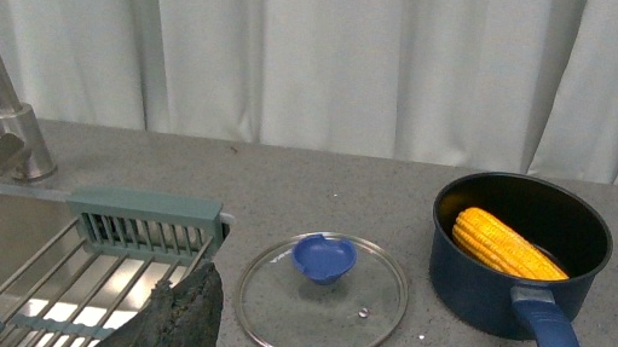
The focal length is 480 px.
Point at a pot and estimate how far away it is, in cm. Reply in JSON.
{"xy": [513, 307], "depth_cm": 38.9}
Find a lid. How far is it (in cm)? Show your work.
Pixel: (328, 319)
Edges: (236, 298), (406, 298)
Size in the image = 406 - 236 = 170 px
Actual size ≈ 16.7 cm
Depth = focal length × actual size / size in the image = 480 × 16.7 / 170 = 47.2 cm
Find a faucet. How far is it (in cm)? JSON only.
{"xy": [21, 150], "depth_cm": 58.1}
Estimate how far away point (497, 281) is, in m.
0.406
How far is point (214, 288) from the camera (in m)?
0.093
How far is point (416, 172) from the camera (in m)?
0.691
